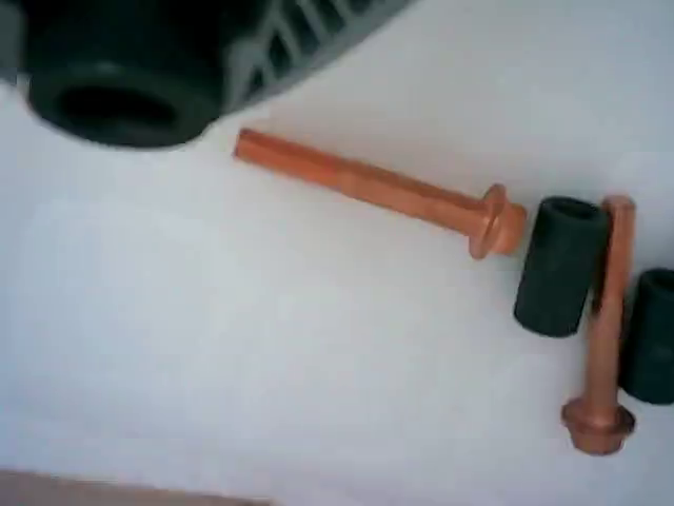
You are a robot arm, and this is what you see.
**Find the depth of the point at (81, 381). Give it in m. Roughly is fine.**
0.19 m

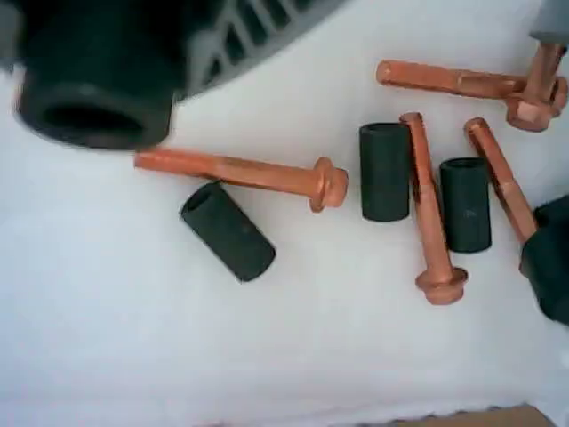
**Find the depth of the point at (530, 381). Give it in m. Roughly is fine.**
0.25 m

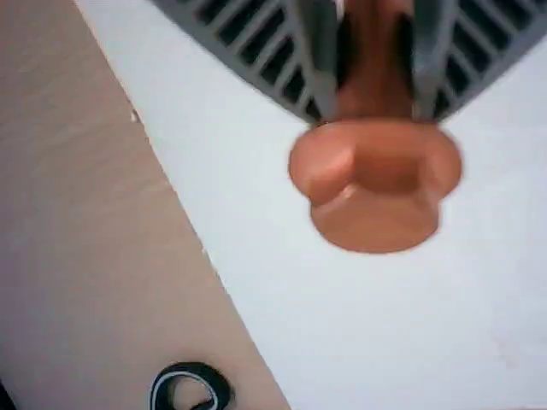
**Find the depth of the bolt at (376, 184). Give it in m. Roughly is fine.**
0.08 m

